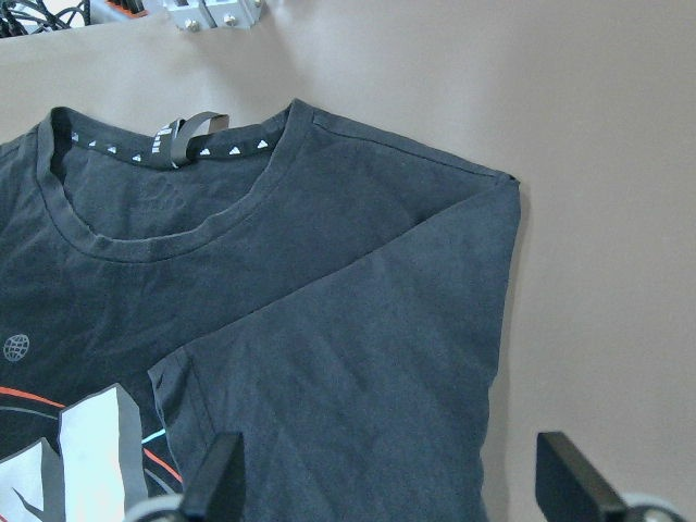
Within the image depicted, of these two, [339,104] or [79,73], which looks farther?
[79,73]

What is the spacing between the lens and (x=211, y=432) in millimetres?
267

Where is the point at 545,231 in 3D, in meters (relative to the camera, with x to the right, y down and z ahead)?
(0.106, -0.015, 0.273)

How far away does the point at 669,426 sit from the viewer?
223 millimetres

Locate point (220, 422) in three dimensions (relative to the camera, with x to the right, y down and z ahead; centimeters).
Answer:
(-6.9, 8.7, 26.8)

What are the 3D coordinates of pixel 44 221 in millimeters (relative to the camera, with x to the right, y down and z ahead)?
(-212, -26, 348)

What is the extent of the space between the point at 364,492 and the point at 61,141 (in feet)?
1.077

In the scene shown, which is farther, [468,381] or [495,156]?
[495,156]

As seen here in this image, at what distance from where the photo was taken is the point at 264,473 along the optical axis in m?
0.251

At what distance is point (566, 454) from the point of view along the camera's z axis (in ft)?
0.407

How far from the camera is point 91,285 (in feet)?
1.048

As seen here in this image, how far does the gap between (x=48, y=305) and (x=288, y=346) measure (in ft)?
0.549

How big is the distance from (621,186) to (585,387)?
0.112 m

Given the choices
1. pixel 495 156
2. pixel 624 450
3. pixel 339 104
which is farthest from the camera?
pixel 339 104

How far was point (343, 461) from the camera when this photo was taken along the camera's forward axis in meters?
0.243

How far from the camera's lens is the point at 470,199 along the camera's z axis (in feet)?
0.907

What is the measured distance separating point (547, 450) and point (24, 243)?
0.353 meters

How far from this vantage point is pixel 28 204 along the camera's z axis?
1.173 feet

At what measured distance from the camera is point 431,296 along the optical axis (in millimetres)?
265

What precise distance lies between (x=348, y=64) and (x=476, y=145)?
11.3 cm

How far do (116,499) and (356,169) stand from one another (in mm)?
228

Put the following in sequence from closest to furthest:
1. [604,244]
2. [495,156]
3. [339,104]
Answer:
[604,244] → [495,156] → [339,104]

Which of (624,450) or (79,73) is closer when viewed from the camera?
(624,450)
